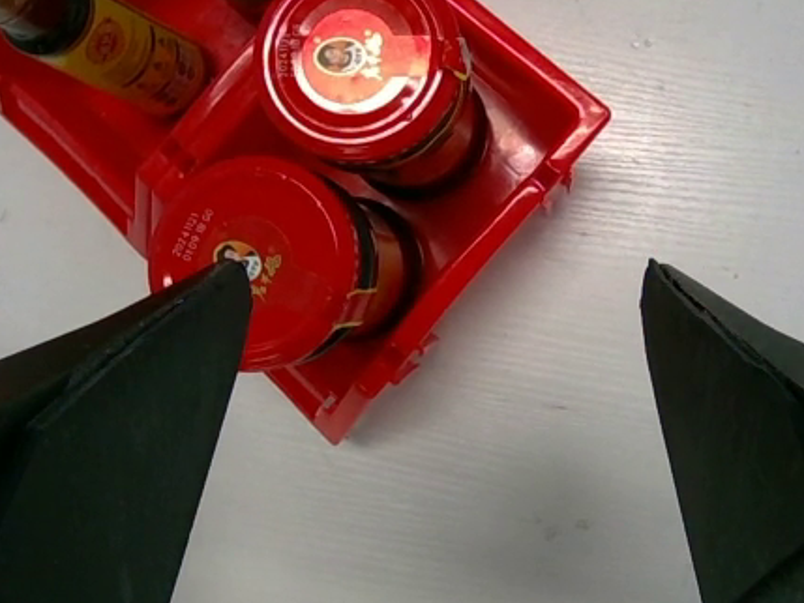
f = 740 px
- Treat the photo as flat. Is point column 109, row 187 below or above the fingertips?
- Above.
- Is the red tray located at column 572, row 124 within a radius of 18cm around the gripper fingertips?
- Yes.
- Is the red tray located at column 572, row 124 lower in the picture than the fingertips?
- No.
